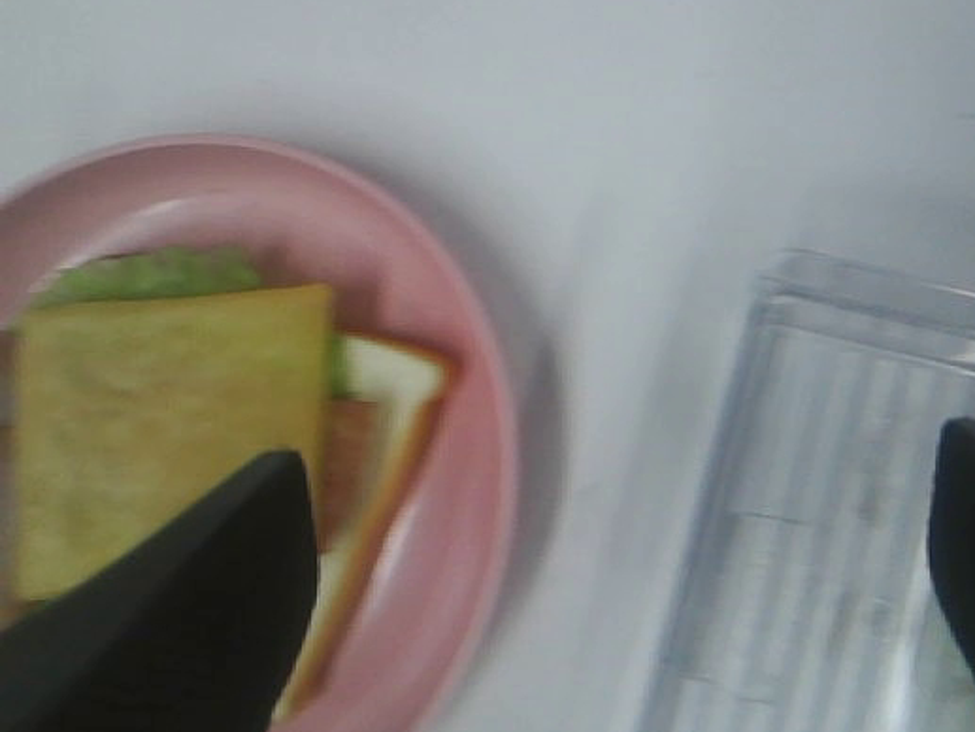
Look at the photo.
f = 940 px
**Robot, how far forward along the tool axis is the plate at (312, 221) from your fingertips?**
The approach-axis offset between the TCP and the plate at (312, 221) is 18.3 cm.

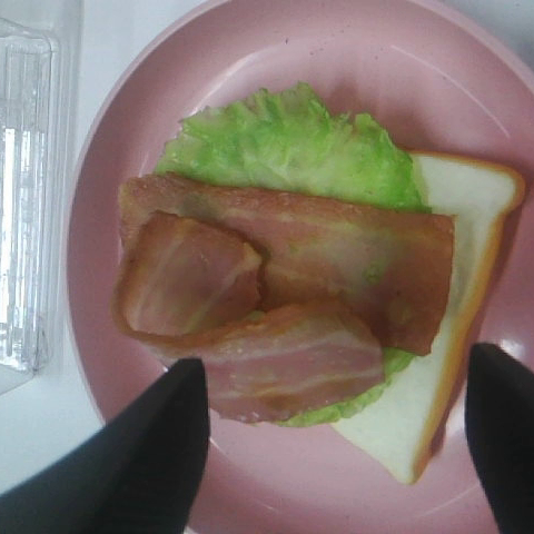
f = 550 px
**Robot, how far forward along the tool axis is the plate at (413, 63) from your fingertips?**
The approach-axis offset between the TCP and the plate at (413, 63) is 9.1 cm.

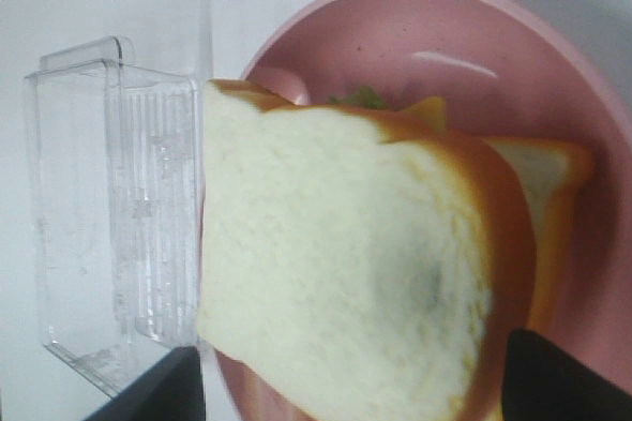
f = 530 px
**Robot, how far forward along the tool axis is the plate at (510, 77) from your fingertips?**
The approach-axis offset between the TCP and the plate at (510, 77) is 6.8 cm.

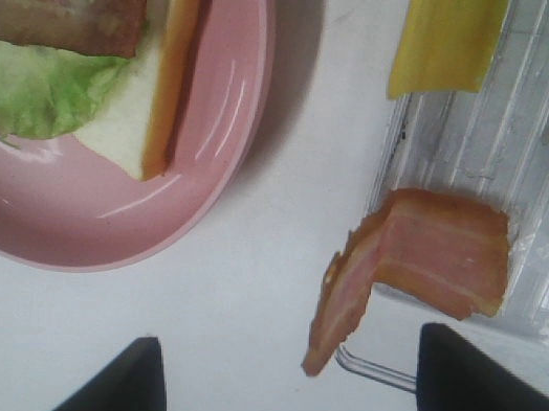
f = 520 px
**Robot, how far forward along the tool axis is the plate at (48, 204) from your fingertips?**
The approach-axis offset between the TCP and the plate at (48, 204) is 14.6 cm.

